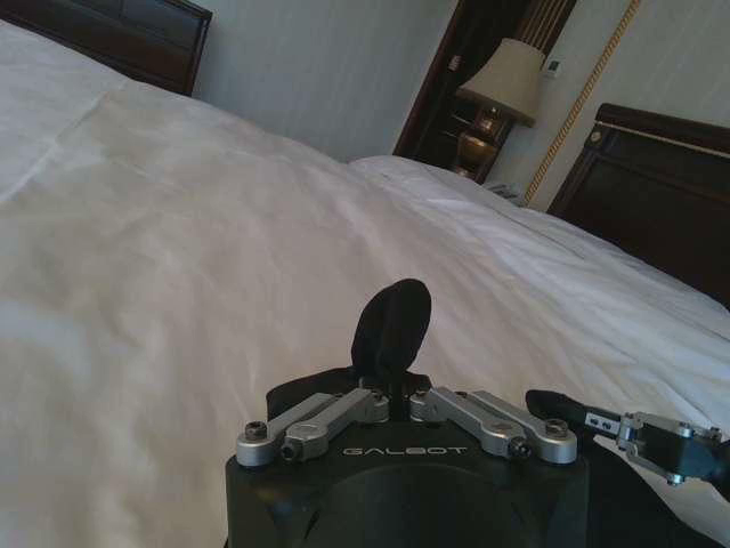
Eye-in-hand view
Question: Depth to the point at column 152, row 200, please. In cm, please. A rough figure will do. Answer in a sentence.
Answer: From where the picture was taken, the point at column 152, row 200 is about 45 cm away.

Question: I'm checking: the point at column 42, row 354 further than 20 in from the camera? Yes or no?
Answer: No

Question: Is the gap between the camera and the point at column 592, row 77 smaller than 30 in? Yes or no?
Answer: No

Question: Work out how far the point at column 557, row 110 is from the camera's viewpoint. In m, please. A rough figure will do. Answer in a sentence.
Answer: In this image, the depth of the point at column 557, row 110 is roughly 2.25 m.

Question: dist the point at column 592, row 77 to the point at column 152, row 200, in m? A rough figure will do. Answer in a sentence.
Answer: The distance of the point at column 592, row 77 from the point at column 152, row 200 is about 2.27 m.

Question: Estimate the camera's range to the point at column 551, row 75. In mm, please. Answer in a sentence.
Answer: Along the camera's viewing axis, the point at column 551, row 75 is 2336 mm out.

